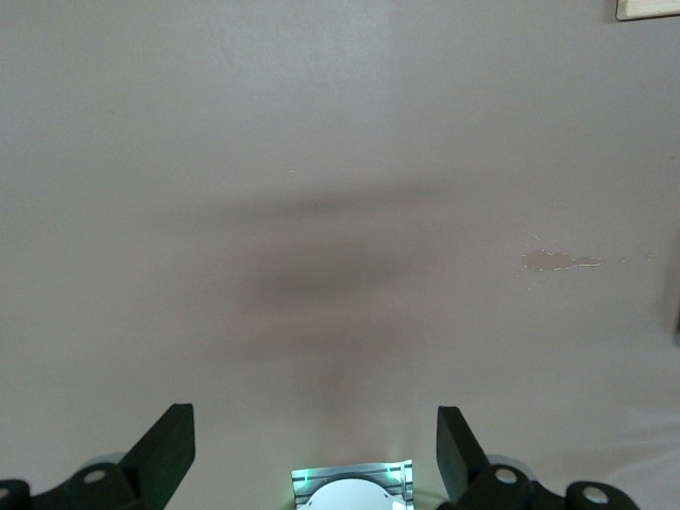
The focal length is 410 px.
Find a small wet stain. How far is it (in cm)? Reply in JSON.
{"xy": [539, 259], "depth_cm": 54.5}
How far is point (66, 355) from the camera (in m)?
0.560
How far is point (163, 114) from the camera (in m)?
0.460
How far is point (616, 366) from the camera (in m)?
0.611
